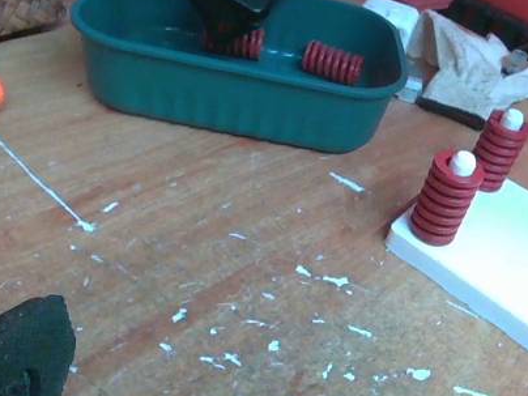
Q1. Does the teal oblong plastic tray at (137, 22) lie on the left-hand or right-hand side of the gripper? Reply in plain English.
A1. Left for the teal oblong plastic tray at (137, 22).

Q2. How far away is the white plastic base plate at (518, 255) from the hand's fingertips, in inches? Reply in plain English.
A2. roughly 10.2 inches

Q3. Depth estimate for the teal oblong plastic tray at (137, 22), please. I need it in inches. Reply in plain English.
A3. That's 18.0 inches.

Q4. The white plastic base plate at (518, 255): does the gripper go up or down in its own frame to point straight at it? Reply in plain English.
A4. You'd move down.

